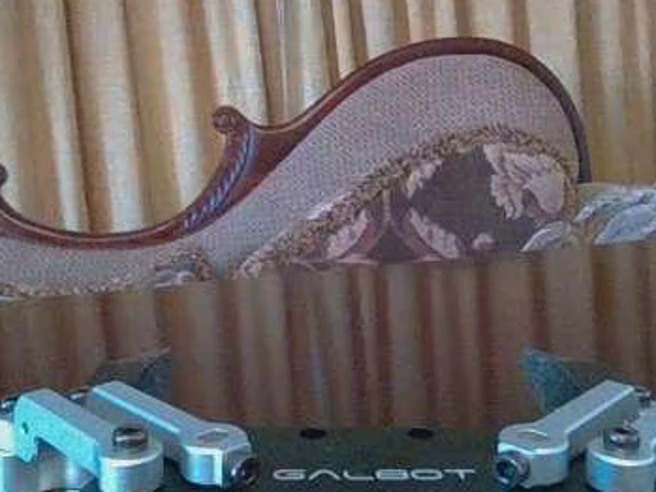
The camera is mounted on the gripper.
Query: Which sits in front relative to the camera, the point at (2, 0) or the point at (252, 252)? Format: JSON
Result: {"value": "point at (252, 252)"}
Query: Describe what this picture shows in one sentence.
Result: A robot gripper with silver metal linkages is in the foreground, facing an ornate wood-trimmed sofa back with floral upholstery in front of gold-toned curtains.
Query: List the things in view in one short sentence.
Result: There are gold-toned curtains, an ornate sofa back with carved wooden trim and floral fabric, a brown striped surface, and a Galbot gripper.
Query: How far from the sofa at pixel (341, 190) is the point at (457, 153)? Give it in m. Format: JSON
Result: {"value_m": 0.24}
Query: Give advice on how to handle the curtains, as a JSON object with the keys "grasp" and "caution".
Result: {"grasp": "pinch a loose vertical fold gently between the fingers", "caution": "move slowly and avoid tugging, so the fabric does not tear or snag"}
